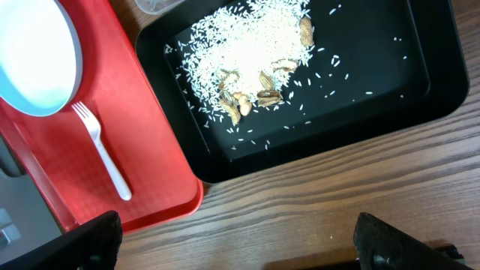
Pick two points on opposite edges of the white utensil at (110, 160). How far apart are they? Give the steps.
Actual span ~ 15.8 cm
Endpoints: (79, 102), (130, 198)
Apparent span = sqrt((130 - 79)**2 + (198 - 102)**2) = 109 px
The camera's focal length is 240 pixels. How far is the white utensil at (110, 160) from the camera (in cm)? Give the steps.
Distance = focal length * actual span / apparent span = 240 * 15.8 / 109 = 34.8 cm
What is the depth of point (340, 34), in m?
0.24
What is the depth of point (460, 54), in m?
0.19
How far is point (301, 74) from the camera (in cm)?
25.7
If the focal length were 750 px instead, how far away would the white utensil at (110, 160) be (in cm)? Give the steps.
Distance = focal length * actual span / apparent span = 750 * 15.8 / 109 = 108.7 cm
